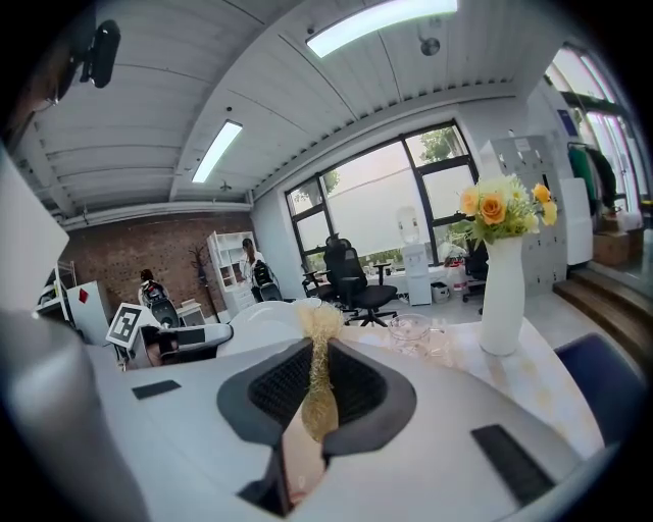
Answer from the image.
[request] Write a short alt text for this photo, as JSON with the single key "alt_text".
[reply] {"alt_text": "Wide-angle view from a gripper holding a gold-coloured object, in a bright office with desk chairs, large windows and a vase of flowers on a table."}
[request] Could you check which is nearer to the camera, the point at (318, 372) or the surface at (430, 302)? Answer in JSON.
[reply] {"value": "point at (318, 372)"}
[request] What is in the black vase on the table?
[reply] The vase is white rather than black, and it holds yellow, orange and pale green flowers.
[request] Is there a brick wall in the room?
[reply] Yes, there is a brown brick wall at the back left.
